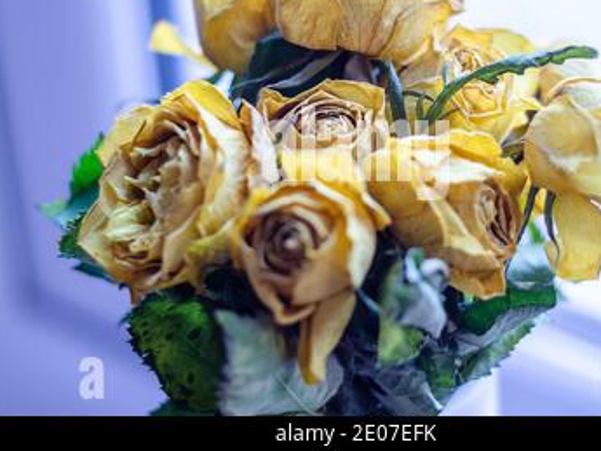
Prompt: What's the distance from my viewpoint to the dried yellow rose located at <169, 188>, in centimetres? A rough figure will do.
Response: 41 cm.

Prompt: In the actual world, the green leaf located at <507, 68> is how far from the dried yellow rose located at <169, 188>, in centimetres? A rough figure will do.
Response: 12 cm.

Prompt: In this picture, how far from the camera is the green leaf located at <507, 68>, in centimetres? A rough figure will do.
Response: 44 cm.

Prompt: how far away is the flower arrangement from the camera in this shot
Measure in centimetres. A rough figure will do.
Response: 39 cm.

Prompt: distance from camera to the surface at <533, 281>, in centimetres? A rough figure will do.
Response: 46 cm.

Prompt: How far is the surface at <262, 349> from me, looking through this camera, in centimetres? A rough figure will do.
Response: 40 cm.

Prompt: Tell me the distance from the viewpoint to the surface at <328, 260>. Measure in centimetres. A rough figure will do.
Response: 39 cm.

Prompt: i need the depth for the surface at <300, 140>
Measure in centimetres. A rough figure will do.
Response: 41 cm.

